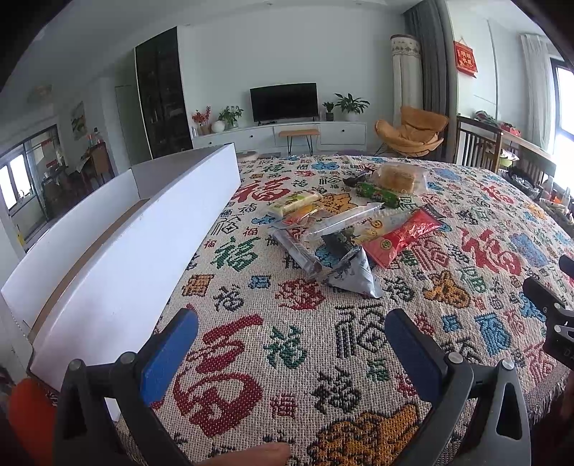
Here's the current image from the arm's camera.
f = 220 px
closest between the yellow-green bar at (294, 202) and the long white open box at (136, 243) = the long white open box
the silver pyramid packet at (353, 274) camera distance = 199 mm
est. distance the long white open box at (136, 243) to the green packet at (380, 193) = 365 mm
farther item, the patterned tablecloth at (287, 358) vs the spot at (170, 194) = the spot at (170, 194)
the red packet at (401, 234) distance from viewpoint = 242 mm
the green packet at (380, 193) z-depth = 357 mm
sensor-to-spot at (145, 223) distance = 181 mm
